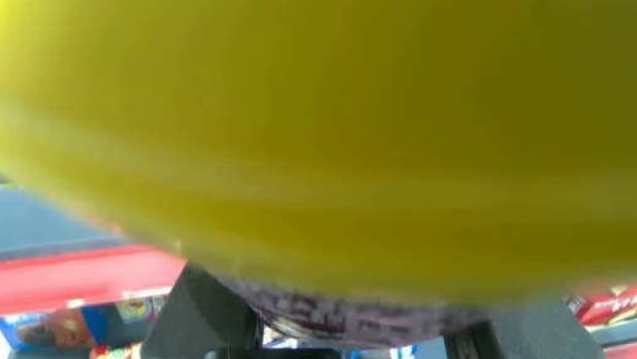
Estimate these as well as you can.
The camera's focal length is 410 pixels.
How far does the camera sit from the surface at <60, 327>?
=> Looks like 55.8cm.
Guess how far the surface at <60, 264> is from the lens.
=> The surface at <60, 264> sits about 27.2cm away.
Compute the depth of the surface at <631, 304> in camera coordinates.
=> Approximately 68.5cm.
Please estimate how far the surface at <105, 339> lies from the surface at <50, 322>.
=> Roughly 7.6cm.
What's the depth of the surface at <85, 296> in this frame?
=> It's 28.5cm away.
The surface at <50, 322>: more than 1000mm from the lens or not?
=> no
